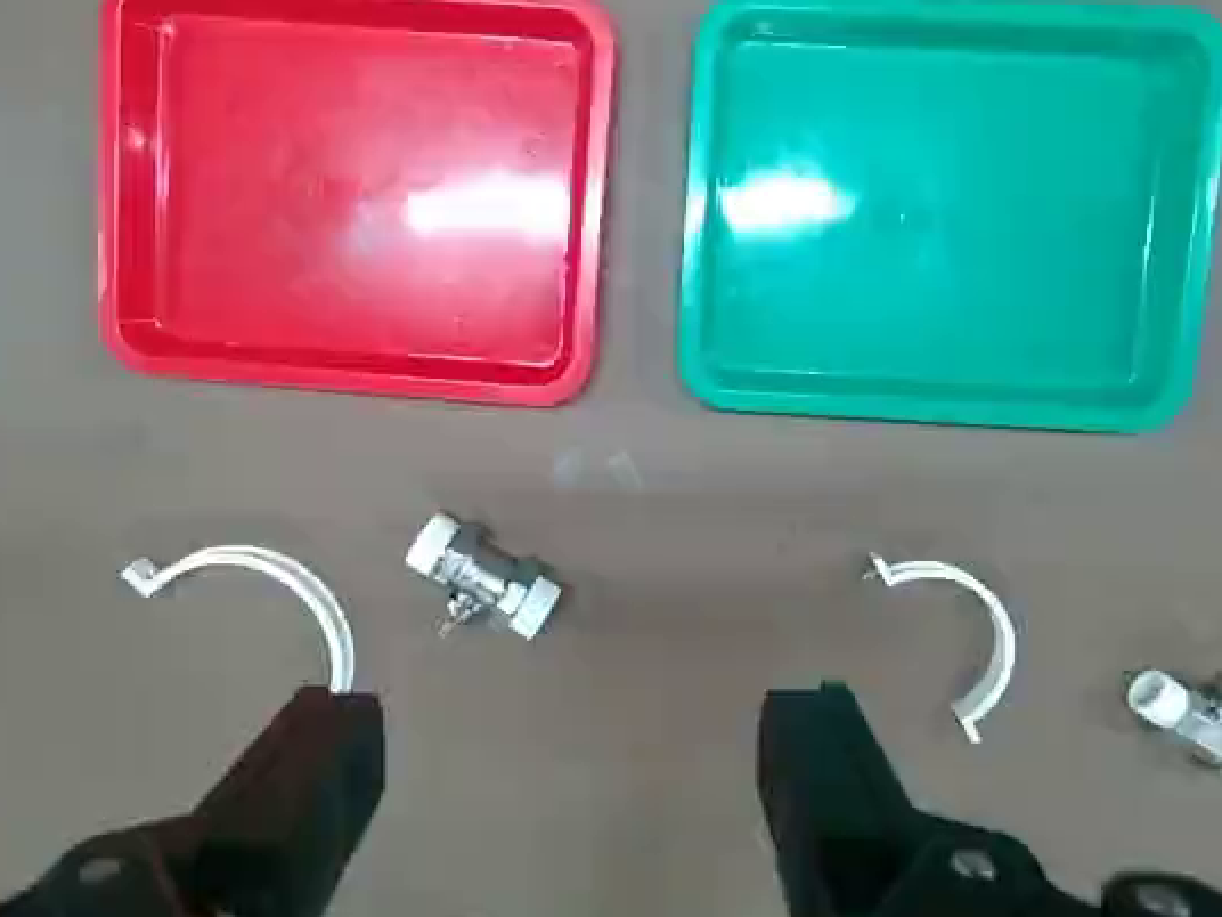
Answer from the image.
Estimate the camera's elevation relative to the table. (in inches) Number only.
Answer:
23.6
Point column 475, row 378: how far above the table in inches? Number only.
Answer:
0.7
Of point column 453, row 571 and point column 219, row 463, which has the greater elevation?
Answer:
point column 453, row 571
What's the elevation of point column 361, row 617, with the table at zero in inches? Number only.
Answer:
0.0
